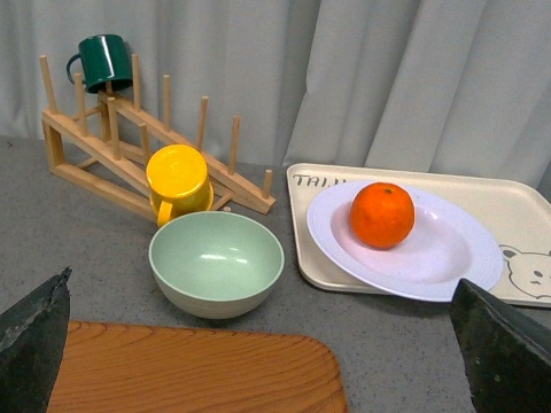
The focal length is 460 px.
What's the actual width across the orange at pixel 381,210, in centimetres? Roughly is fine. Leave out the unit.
8
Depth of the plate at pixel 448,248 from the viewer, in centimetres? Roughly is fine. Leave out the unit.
58
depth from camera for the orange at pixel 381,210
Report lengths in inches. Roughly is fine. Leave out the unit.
21
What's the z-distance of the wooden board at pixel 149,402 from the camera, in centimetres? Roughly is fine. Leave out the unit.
37
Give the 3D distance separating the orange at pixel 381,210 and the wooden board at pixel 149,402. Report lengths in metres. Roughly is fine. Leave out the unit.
0.33
